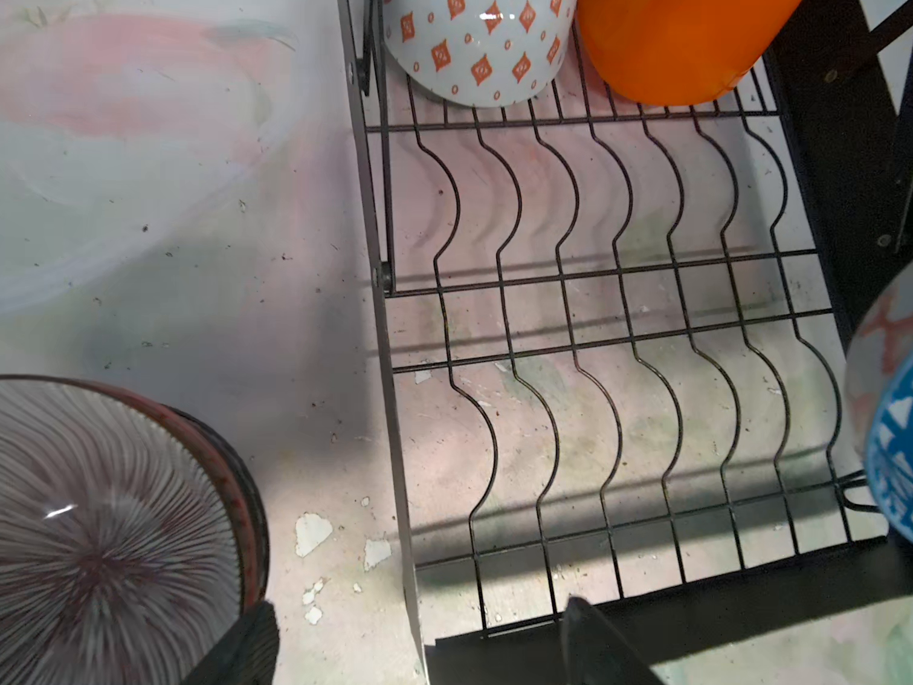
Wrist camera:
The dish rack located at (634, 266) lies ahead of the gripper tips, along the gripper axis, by 18.7 centimetres.
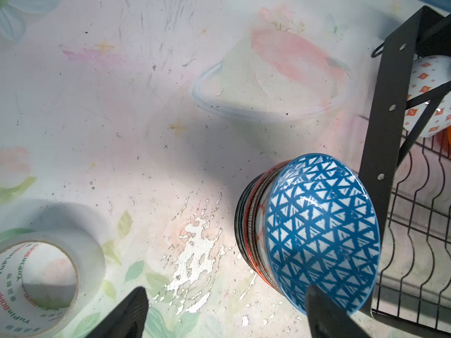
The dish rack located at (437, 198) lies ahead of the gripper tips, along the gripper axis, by 21.9 centimetres.
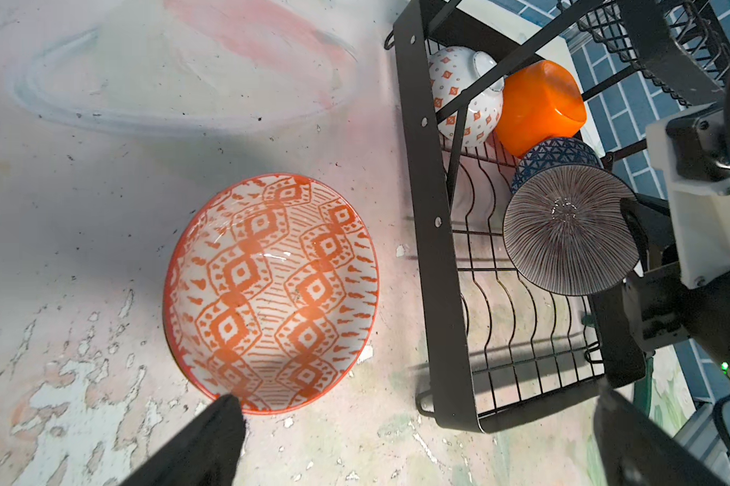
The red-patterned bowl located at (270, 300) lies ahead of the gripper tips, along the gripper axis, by 12.1 centimetres.
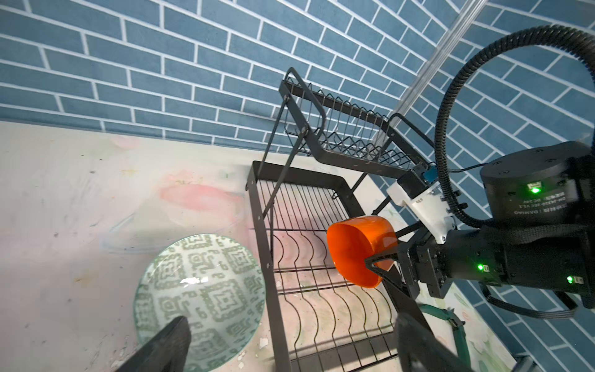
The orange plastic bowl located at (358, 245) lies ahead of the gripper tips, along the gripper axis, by 25.6 centimetres.
